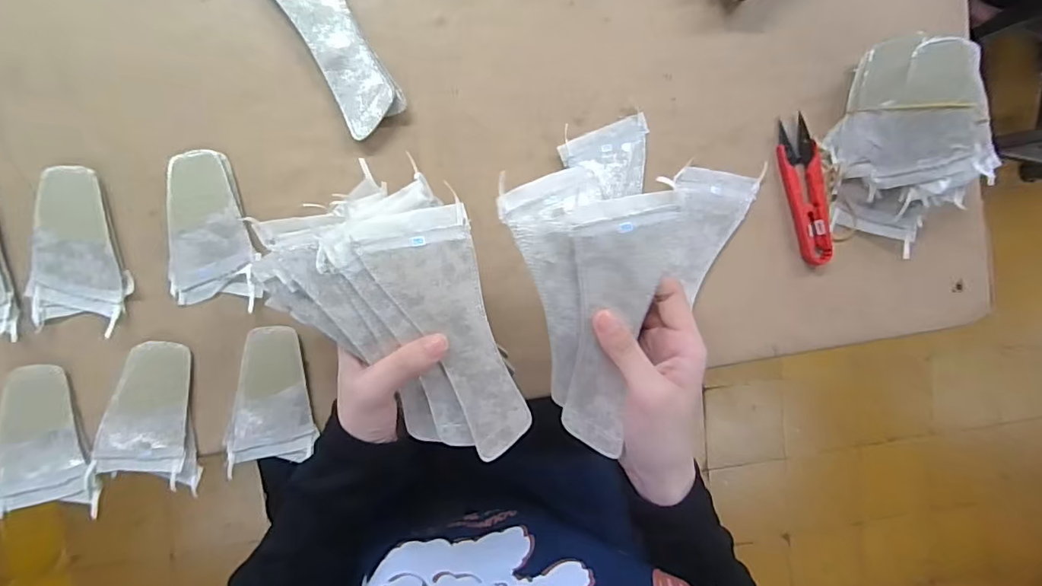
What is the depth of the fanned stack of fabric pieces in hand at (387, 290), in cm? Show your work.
Edge pixels: (246, 218), (504, 452)
True size ≈ 20.8 cm
Apparent size = √((504 - 246)² + (452 - 218)²) = 348 px
Focal length ≈ 530 px
Distance from the camera = focal length · true size / apparent size = 530 · 20.8 / 348 = 31.7 cm
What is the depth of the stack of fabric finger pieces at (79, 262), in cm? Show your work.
Edge pixels: (56, 165), (38, 330)
True size ≈ 11.0 cm
Apparent size = √((56 - 38)² + (330 - 165)²) = 166 px
Distance from the camera = focal length · true size / apparent size = 530 · 11.0 / 166 = 35.1 cm
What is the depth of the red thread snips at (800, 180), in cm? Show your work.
Edge pixels: (798, 112), (823, 265)
True size ≈ 12.2 cm
Apparent size = √((823 - 798)² + (265 - 112)²) = 155 px
Distance from the camera = focal length · true size / apparent size = 530 · 12.2 / 155 = 41.7 cm
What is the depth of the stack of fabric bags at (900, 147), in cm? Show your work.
Edge pixels: (906, 36), (906, 259)
True size ≈ 16.7 cm
Apparent size = 259 - 36 = 223 px
Distance from the camera = focal length · true size / apparent size = 530 · 16.7 / 223 = 39.7 cm
